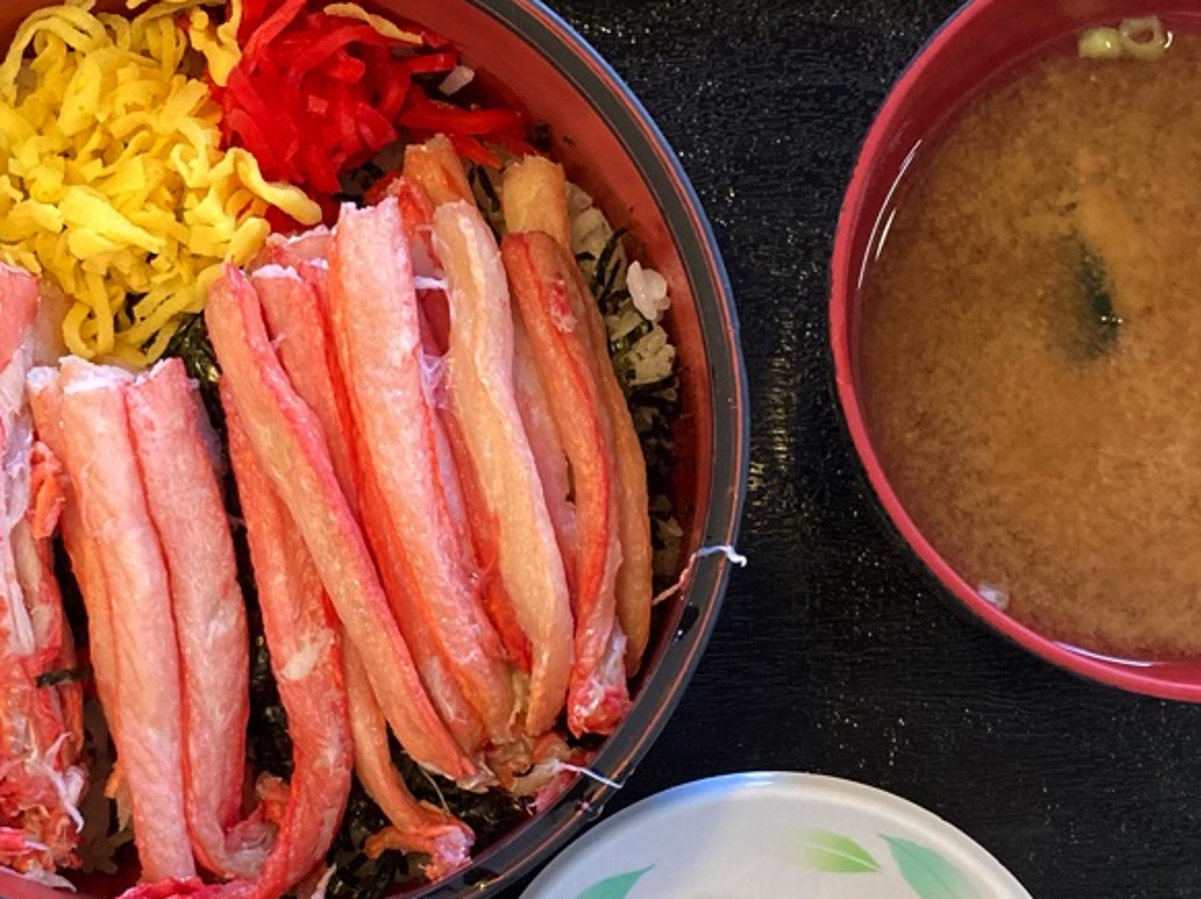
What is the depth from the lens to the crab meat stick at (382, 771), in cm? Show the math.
Opposite edges: (344, 660), (471, 857)
Physical size parallel to the image plane ≈ 3.5 cm
Size in the image = √((471 − 344)² + (857 − 660)²) = 234 px
Focal length ≈ 2090 px
Depth = focal length × physical size / size in the image = 2090 × 3.5 / 234 = 31.3 cm
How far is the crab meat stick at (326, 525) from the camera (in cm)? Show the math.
Opposite edges: (212, 286), (445, 777)
Physical size parallel to the image plane ≈ 7.9 cm
Size in the image = √((445 − 212)² + (777 − 286)²) = 543 px
Depth = focal length × physical size / size in the image = 2090 × 7.9 / 543 = 30.4 cm
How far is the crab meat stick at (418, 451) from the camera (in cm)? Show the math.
Opposite edges: (344, 210), (478, 759)
Physical size parallel to the image plane ≈ 8.2 cm
Size in the image = √((478 − 344)² + (759 − 210)²) = 565 px
Depth = focal length × physical size / size in the image = 2090 × 8.2 / 565 = 30.3 cm
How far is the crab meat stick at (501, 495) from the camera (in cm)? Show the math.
Opposite edges: (450, 202), (555, 722)
Physical size parallel to the image plane ≈ 7.6 cm
Size in the image = √((555 − 450)² + (722 − 202)²) = 530 px
Depth = focal length × physical size / size in the image = 2090 × 7.6 / 530 = 30.0 cm
